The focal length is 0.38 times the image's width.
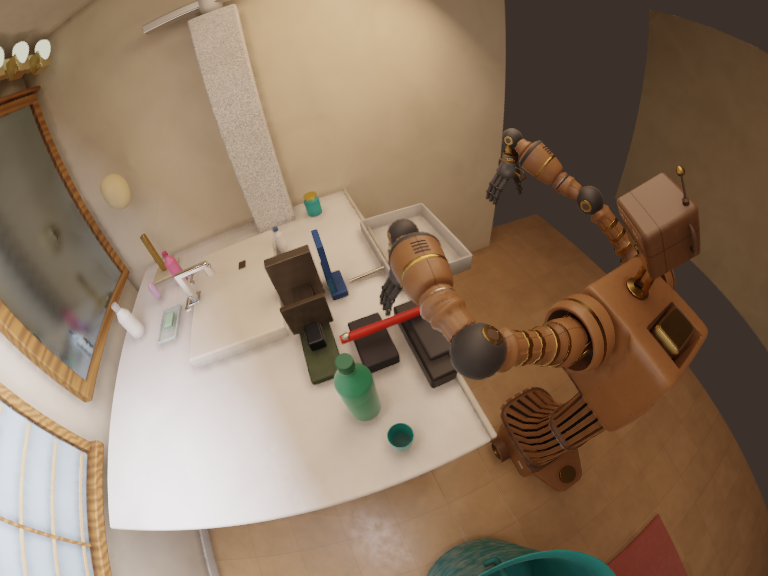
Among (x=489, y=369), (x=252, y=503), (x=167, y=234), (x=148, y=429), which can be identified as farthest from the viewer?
(x=167, y=234)

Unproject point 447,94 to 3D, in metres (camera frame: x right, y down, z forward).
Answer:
(0.406, -1.236, 1.563)

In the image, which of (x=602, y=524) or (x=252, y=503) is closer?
(x=252, y=503)

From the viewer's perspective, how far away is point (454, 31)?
126.1 cm

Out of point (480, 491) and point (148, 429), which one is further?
point (480, 491)

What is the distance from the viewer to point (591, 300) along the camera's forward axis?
0.589 m

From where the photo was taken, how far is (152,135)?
1.082 meters

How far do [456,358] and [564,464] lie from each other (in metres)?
1.353

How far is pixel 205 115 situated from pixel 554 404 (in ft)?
7.759

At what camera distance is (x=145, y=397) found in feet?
2.948

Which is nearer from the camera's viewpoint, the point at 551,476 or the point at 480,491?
the point at 551,476

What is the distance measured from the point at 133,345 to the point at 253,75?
150.9 cm

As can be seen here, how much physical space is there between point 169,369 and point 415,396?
1029 mm

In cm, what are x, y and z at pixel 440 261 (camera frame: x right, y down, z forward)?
(10.8, -5.1, 55.3)

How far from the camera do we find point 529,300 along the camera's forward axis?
2214 millimetres

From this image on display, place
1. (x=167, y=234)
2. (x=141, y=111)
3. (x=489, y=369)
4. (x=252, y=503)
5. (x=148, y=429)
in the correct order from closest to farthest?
1. (x=489, y=369)
2. (x=252, y=503)
3. (x=148, y=429)
4. (x=141, y=111)
5. (x=167, y=234)

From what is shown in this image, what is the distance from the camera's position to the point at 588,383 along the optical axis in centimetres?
68.9

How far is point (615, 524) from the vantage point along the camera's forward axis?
0.948 meters

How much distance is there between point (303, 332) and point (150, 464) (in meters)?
0.826

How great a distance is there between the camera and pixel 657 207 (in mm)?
408

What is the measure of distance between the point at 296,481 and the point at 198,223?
61.90 inches

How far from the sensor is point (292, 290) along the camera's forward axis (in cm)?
110.3

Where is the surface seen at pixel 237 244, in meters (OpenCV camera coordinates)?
(-0.790, -0.235, 1.436)
